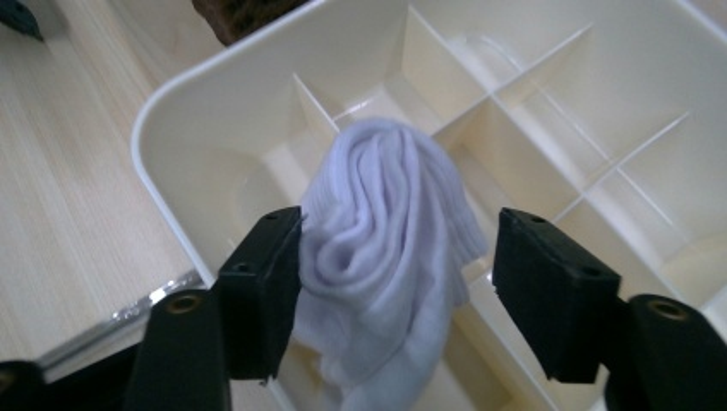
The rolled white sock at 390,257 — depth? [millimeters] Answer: It's about 123 millimeters away.
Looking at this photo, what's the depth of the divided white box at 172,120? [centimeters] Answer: I'd estimate 13.2 centimeters.
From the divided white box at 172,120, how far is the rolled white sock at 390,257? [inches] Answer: About 3.6 inches apart.
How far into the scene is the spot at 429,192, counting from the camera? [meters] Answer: About 0.136 meters.
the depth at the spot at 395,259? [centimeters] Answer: 12.3 centimeters from the camera.
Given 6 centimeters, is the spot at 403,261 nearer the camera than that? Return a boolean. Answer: false
